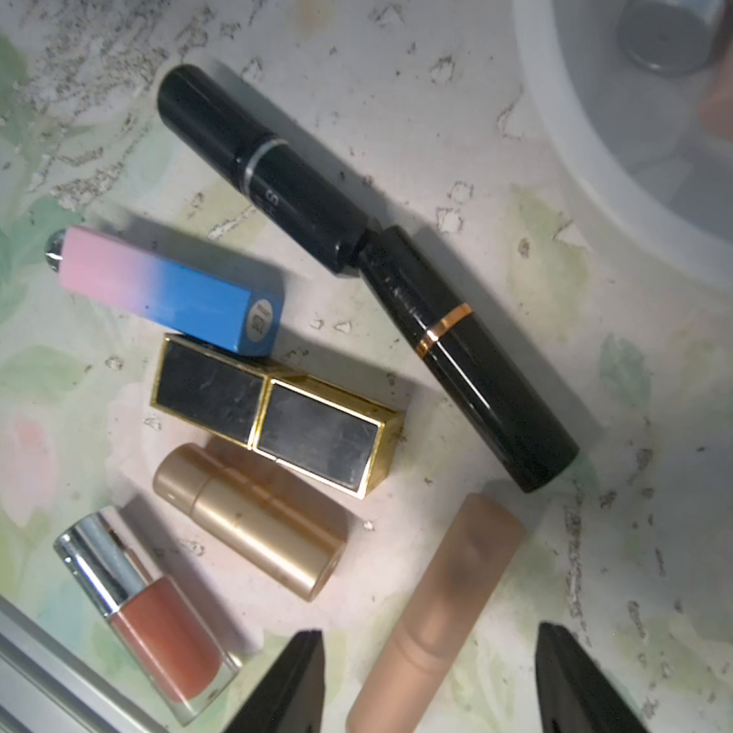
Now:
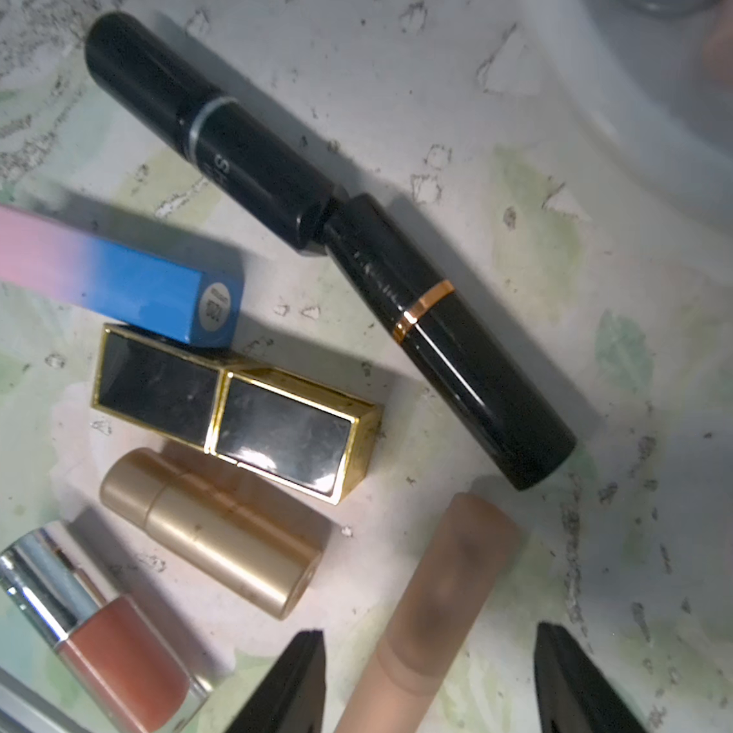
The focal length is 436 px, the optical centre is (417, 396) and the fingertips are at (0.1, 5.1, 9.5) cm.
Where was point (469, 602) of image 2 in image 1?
[477, 595]
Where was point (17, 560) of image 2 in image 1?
[78, 540]
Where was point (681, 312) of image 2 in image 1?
[677, 336]
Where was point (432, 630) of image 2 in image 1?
[443, 618]
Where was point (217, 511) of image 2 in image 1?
[255, 502]
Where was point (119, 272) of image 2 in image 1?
[178, 288]
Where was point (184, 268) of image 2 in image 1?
[234, 286]
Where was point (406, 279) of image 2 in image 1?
[430, 302]
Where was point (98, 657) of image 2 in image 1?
[144, 629]
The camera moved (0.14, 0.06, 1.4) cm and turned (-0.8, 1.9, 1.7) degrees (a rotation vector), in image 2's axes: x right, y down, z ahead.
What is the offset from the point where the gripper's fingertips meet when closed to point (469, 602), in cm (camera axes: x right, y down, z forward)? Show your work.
Match in image 1: (477, 595)
Lens distortion: small, but non-square pixels can throw off triangulation
Depth by eye ≈ 11.5 cm
Right of the camera ≈ 1.4 cm
Down from the camera ≈ 5.1 cm
Offset = (right, down, depth) - fingertips = (1.4, 5.1, 11.5) - (0.1, 5.1, 9.5) = (1.3, 0.0, 2.0) cm
Would the fingertips close on that exact spot? no
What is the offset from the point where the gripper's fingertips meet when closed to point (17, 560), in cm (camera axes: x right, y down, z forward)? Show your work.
Match in image 1: (78, 540)
Lens distortion: small
Without the rotation = (78, 540) rotated by (0.8, -1.9, -1.7) degrees = (60, 547)
Shift in x = 60 - 17 = 43 px
Pixels from centre = 60 - 417 = -357 px
Depth = (focal length * move right - pixels from centre * move ahead) / shift = (436 * 0.14 - (-357) * 1.4) / 43 = (61.04 - (-499.8)) / 43 = 560.84 / 43 = 13.0 cm
Right of the camera ≈ -12.0 cm
Down from the camera ≈ 4.6 cm
Offset = (right, down, depth) - fingertips = (-12.0, 4.6, 13.0) - (0.1, 5.1, 9.5) = (-12.1, -0.5, 3.5) cm
Would the fingertips close on that exact spot? no
